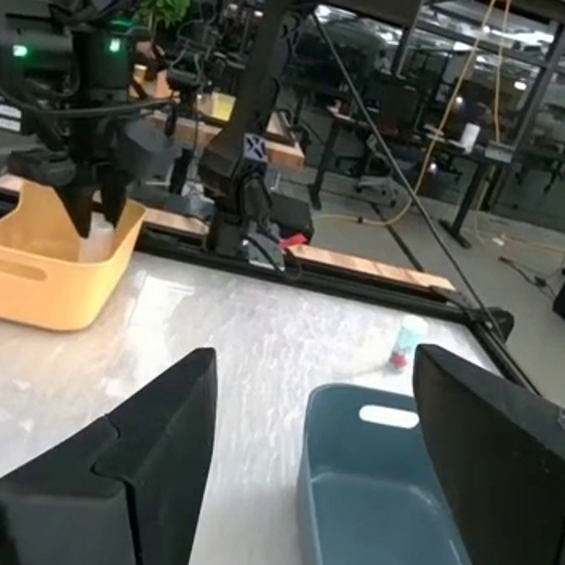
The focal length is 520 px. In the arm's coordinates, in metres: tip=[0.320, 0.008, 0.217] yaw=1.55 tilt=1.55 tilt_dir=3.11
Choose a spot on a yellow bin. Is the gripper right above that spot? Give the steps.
Yellow bin: pixel (42, 274)
Where the gripper would land: below the image
Offset right in the image ≈ -0.175 m
Offset up in the image ≈ 0.317 m
Image right, in the arm's axes = (cos(yaw), sin(yaw)) = (cos(1.55), sin(1.55)) = (0.021, 1.000)
Image up, in the arm's axes = (-sin(yaw), cos(yaw)) = (-1.000, 0.021)
Move = offset right * image right + offset up * image up = -0.175 * (0.021, 1.000) + 0.317 * (-1.000, 0.021) = (-0.321, -0.168) m
Goal = tip + move = (0.320, 0.008) + (-0.321, -0.168) = (-0.001, -0.160) m
Length of the move = sqrt((-0.321)^2 + (-0.168)^2) = 0.362 m
Lined up (within 0.02 m)? 0.362 >= 0.02, so no
